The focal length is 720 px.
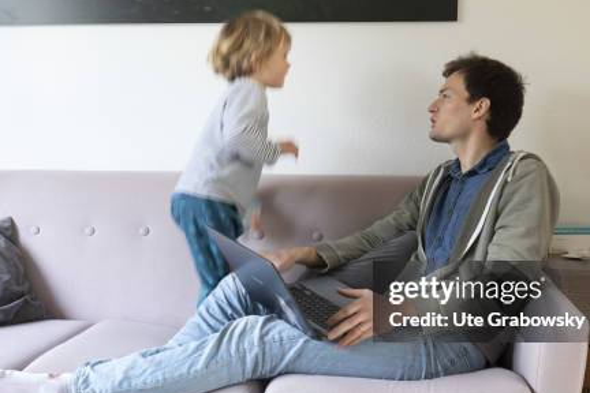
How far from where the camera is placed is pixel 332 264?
6.29ft

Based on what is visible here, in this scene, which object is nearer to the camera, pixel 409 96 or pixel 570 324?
pixel 570 324

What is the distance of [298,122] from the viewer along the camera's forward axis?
2376 millimetres

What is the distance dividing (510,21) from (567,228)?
672mm

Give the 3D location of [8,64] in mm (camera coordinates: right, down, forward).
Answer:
(-986, -454, 2481)

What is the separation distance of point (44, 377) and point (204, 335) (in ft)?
1.23

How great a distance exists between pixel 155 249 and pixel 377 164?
77 centimetres

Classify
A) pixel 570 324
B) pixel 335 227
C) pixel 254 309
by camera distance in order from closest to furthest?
pixel 570 324, pixel 254 309, pixel 335 227

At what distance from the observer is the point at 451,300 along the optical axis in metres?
1.60

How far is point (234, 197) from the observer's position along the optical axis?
197 centimetres

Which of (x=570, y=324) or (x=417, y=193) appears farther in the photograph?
(x=417, y=193)

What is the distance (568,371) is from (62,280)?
146 cm

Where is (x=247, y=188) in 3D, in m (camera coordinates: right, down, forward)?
(-0.13, -0.02, 2.00)

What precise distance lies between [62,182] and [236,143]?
2.25 ft

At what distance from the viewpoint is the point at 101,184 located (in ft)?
7.33

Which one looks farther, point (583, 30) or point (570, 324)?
point (583, 30)

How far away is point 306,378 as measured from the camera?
1551mm

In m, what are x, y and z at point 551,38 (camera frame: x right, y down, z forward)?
(0.80, -0.49, 2.25)

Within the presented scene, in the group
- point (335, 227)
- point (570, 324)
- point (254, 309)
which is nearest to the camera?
point (570, 324)

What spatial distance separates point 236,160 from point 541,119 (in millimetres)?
1007

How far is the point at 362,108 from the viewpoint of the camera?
7.72 feet

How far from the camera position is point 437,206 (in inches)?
75.1

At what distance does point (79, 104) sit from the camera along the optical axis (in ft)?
8.10
